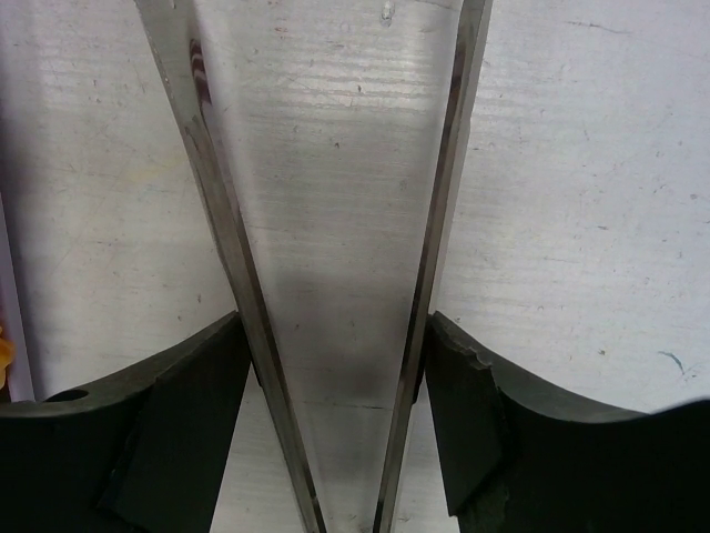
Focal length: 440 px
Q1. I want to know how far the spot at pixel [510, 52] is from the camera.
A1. The camera is 0.127 metres from the spot at pixel [510, 52].

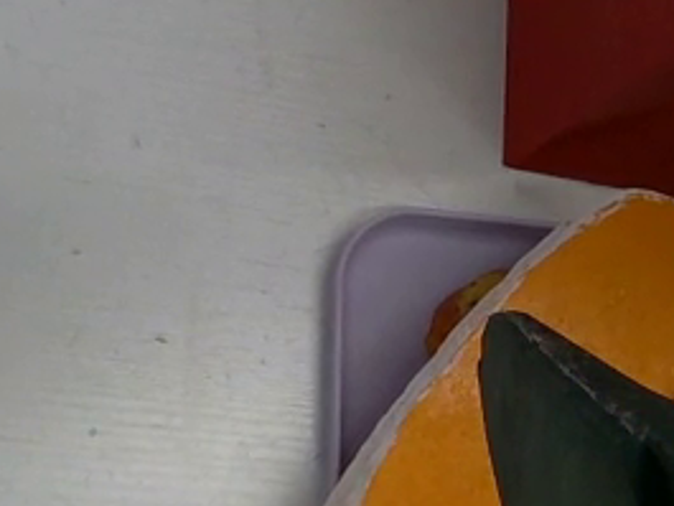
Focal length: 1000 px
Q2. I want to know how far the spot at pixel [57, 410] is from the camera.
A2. The camera is 0.363 metres from the spot at pixel [57, 410].

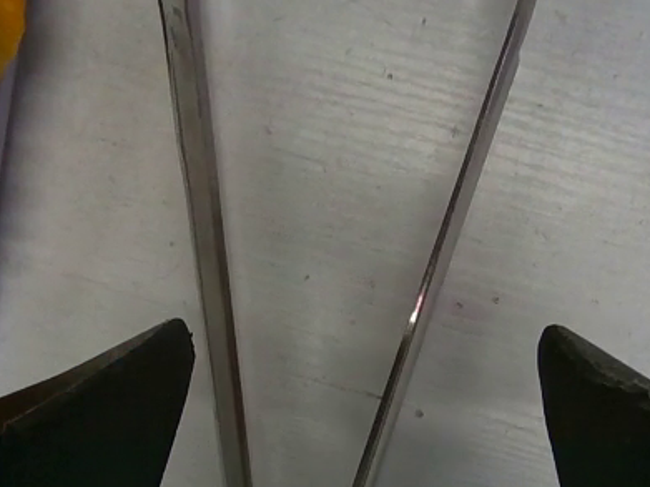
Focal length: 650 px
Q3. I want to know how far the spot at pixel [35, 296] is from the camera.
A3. The camera is 0.205 metres from the spot at pixel [35, 296].

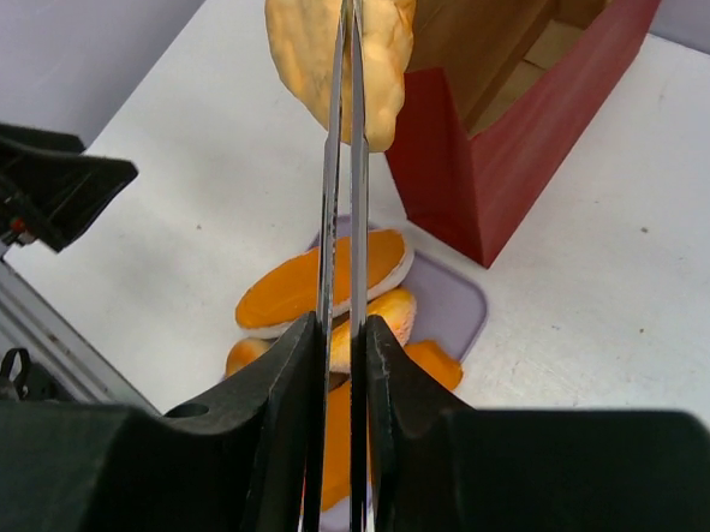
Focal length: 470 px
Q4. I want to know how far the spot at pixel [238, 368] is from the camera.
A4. The camera is 0.495 metres from the spot at pixel [238, 368].

